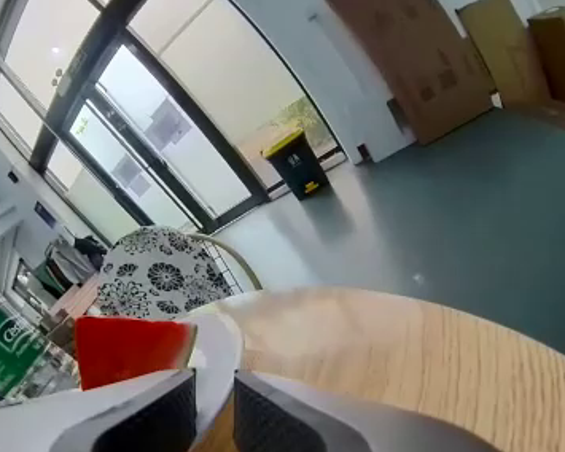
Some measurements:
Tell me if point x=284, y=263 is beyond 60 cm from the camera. yep
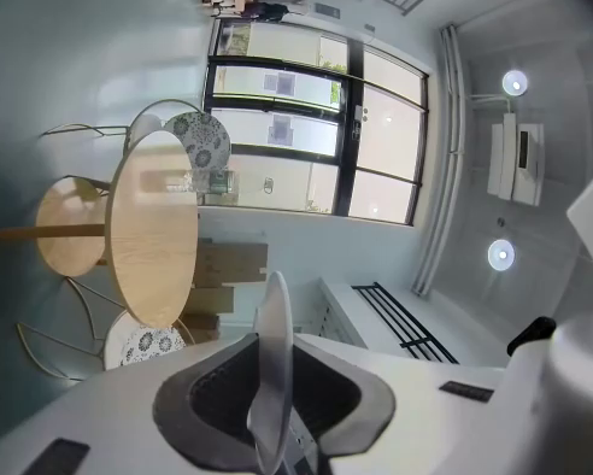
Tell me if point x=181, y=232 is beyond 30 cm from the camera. yep
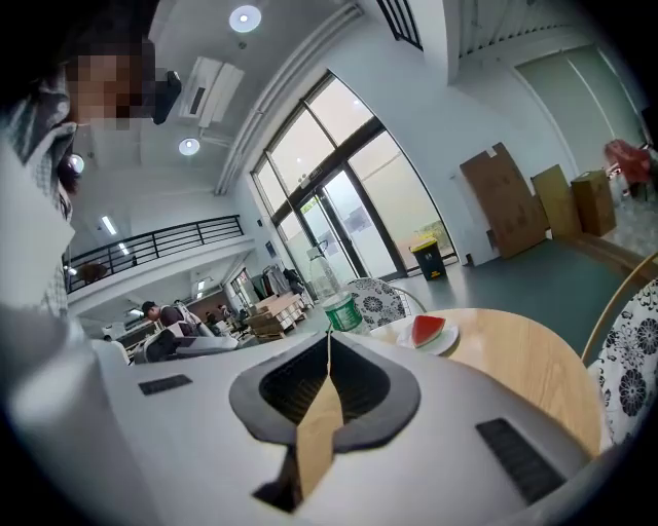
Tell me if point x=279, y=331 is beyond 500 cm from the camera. nope
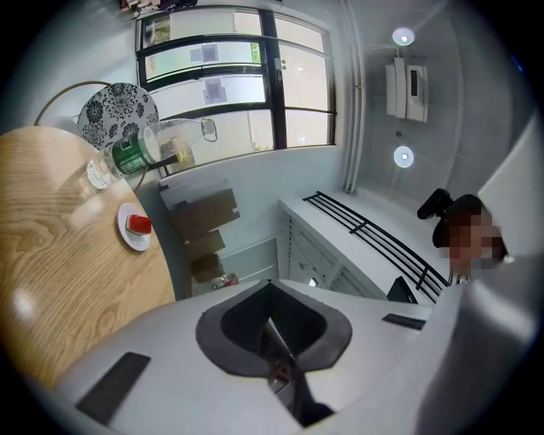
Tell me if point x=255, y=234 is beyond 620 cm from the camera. nope
